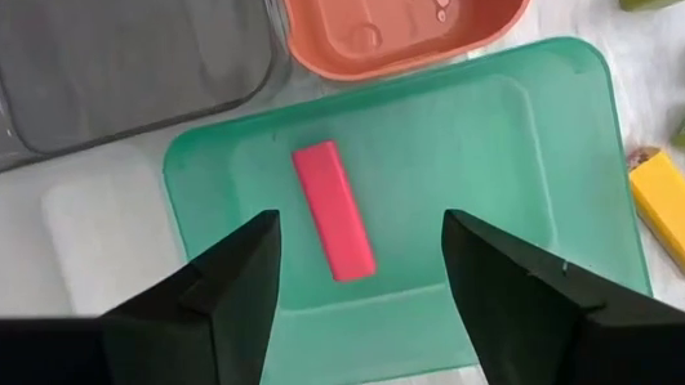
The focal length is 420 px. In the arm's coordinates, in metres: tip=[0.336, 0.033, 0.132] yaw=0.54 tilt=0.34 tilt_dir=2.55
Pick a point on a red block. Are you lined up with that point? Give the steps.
Red block: pixel (332, 210)
Where the gripper would land: (374, 178)
Gap right in the picture ≈ -0.022 m
Gap up in the picture ≈ -0.016 m
Picture right, in the arm's axes = (cos(yaw), sin(yaw)) = (cos(0.54), sin(0.54)) = (0.858, 0.514)
Picture up, in the arm's axes = (-sin(yaw), cos(yaw)) = (-0.514, 0.858)
Move = gap right × picture right + gap up × picture up = -0.022 × (0.858, 0.514) + (-0.016) × (-0.514, 0.858) = (-0.011, -0.025) m
Goal = tip + move = (0.336, 0.033) + (-0.011, -0.025) = (0.325, 0.008) m
Length of the move = √((-0.011)² + (-0.025)²) = 0.027 m
Lined up (within 0.02 m)? 0.027 ≥ 0.02, so no
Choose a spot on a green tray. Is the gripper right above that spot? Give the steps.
Green tray: pixel (528, 159)
Where the gripper would land: (374, 178)
Gap right in the picture ≈ 0.087 m
Gap up in the picture ≈ 0.012 m
Picture right, in the arm's axes = (cos(yaw), sin(yaw)) = (cos(0.54), sin(0.54)) = (0.858, 0.514)
Picture up, in the arm's axes = (-sin(yaw), cos(yaw)) = (-0.514, 0.858)
Move = gap right × picture right + gap up × picture up = 0.087 × (0.858, 0.514) + 0.012 × (-0.514, 0.858) = (0.068, 0.055) m
Goal = tip + move = (0.336, 0.033) + (0.068, 0.055) = (0.404, 0.088) m
Length of the move = √(0.068² + 0.055²) = 0.087 m
Lined up (within 0.02 m)? 0.087 ≥ 0.02, so no
